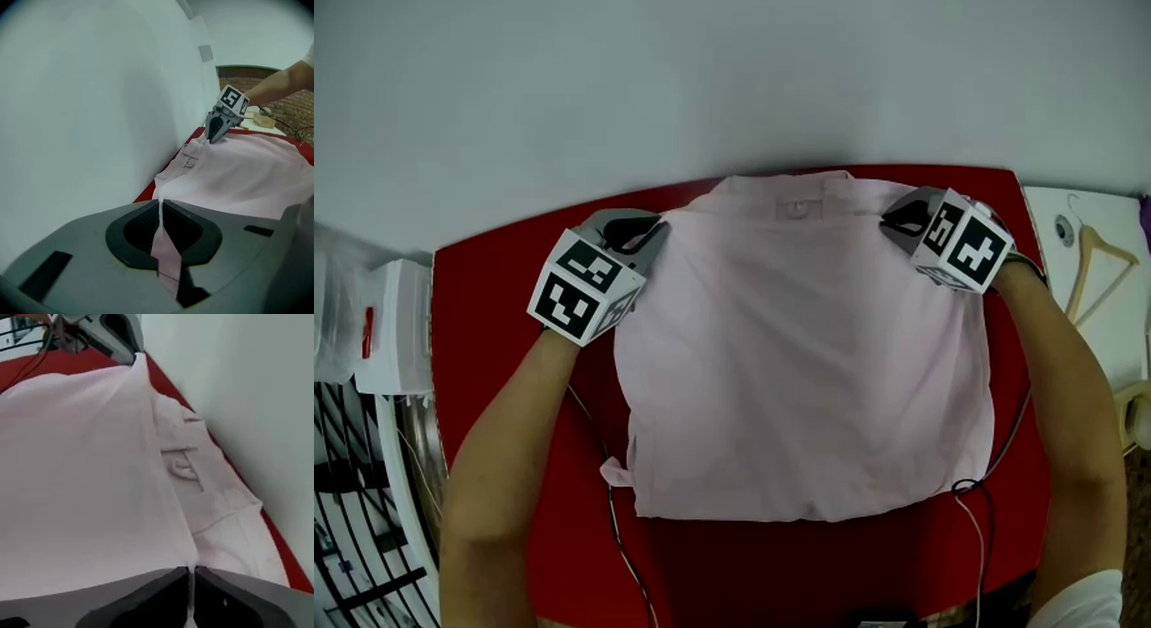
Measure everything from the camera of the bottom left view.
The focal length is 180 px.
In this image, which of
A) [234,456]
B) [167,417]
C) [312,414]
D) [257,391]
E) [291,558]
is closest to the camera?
[312,414]

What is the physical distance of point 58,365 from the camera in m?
0.480

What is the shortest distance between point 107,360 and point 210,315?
0.384 meters

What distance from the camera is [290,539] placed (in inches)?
5.50

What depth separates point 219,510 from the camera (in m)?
0.156

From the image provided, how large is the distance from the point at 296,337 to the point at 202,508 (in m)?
0.175

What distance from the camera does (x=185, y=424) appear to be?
0.260 metres

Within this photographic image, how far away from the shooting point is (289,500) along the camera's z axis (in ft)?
0.464

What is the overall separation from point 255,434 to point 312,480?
3.16 inches

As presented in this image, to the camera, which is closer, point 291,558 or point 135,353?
point 291,558

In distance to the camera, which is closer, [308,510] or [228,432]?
[308,510]

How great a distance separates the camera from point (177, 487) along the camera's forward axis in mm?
190

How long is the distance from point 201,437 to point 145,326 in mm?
620

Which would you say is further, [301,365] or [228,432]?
[228,432]

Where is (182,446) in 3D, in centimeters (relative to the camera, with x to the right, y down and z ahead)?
(3.3, -3.2, 23.2)

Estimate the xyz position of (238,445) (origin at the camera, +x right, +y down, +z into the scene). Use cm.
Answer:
(9.9, -3.3, 20.8)

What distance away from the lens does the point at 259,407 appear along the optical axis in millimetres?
167

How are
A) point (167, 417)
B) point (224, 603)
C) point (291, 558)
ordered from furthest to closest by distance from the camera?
point (167, 417), point (291, 558), point (224, 603)

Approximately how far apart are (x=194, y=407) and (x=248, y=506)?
0.713ft

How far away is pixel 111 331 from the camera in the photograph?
0.246 metres

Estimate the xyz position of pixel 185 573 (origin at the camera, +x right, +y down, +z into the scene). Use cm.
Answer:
(1.4, 5.7, 9.3)

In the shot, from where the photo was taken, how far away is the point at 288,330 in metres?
0.113

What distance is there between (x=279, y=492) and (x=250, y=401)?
0.339ft
